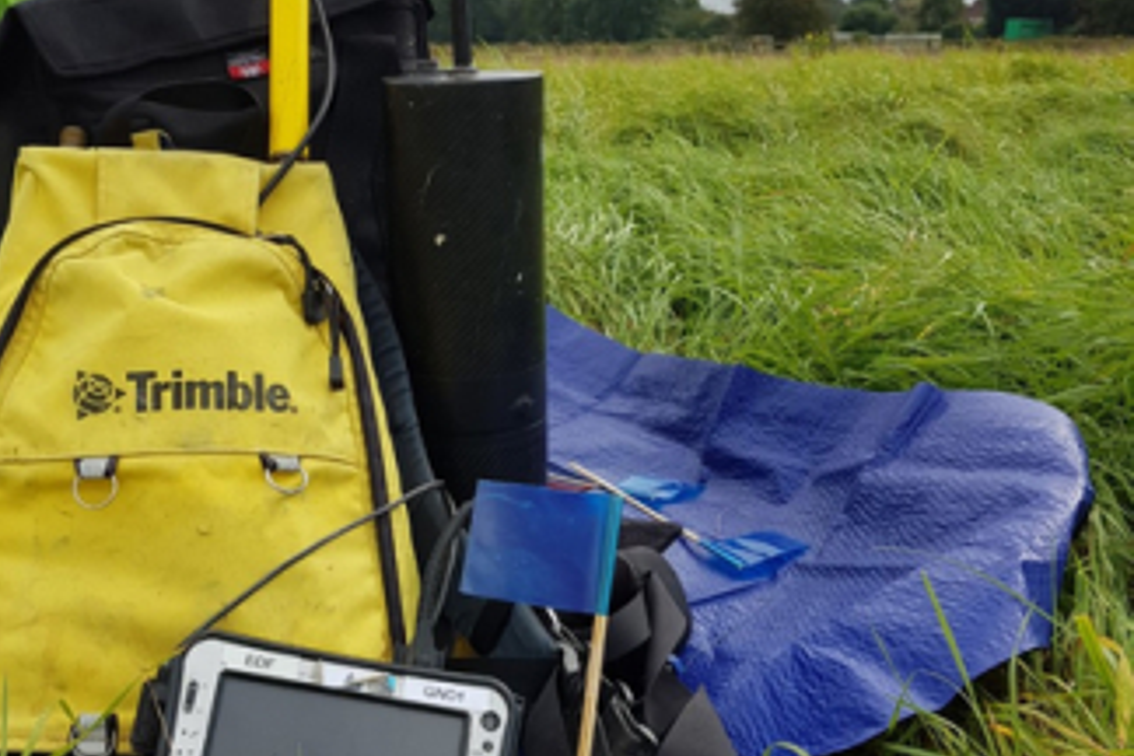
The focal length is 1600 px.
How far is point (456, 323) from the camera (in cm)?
120.7
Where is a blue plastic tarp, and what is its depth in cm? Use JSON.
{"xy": [866, 523], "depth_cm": 132.7}
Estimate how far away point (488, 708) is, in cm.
92.1
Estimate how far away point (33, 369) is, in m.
1.021
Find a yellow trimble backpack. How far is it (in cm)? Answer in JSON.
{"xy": [148, 449], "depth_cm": 99.2}
